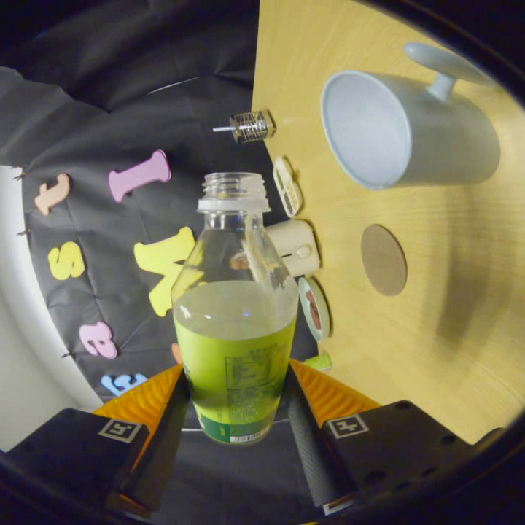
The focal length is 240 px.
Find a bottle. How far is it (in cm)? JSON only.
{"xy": [235, 290], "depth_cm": 9.6}
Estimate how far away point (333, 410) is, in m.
0.08
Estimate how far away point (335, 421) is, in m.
0.06
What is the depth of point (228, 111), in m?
0.71
